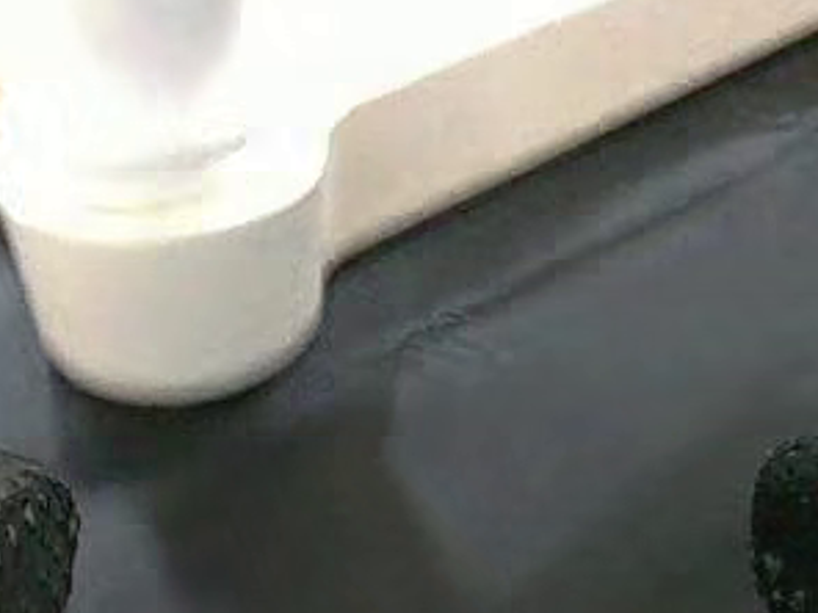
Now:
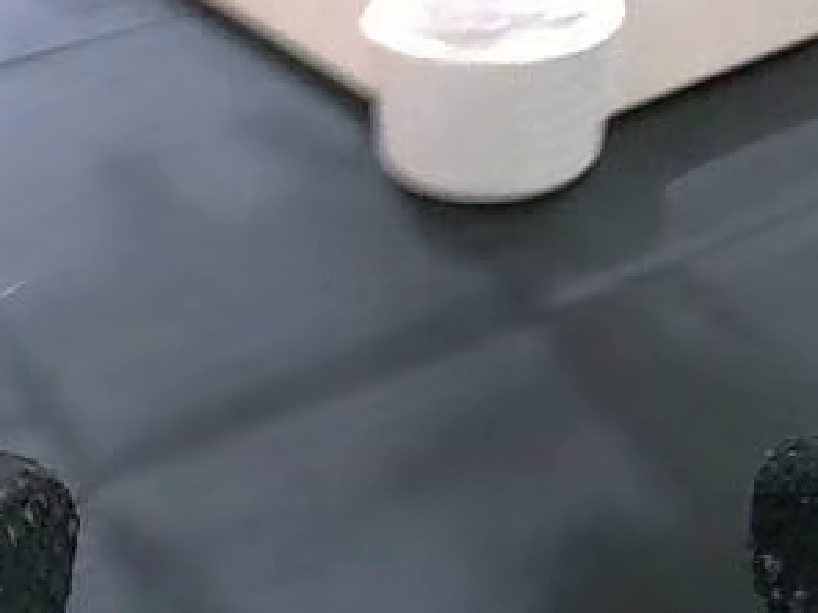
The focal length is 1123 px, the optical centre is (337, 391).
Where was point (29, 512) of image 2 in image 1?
on the gripper
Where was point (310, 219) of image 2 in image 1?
hidden
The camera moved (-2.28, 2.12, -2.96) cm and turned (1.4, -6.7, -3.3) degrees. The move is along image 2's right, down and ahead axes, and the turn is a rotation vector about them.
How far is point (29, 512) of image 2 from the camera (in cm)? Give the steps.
Match in image 1: it moves with the camera, so can't triangulate
Depth by eye ≈ 9.1 cm
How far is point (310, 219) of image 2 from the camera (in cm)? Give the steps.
Match in image 1: hidden, so can't triangulate
Depth by eye ≈ 27.3 cm
